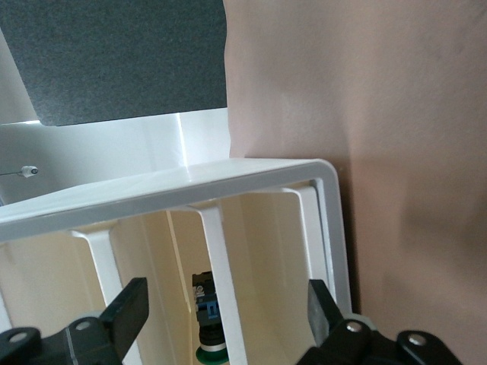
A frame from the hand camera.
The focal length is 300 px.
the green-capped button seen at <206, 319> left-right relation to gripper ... left
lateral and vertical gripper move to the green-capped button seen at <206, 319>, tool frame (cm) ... left: 3; down: 7
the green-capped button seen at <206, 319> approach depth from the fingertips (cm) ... 10
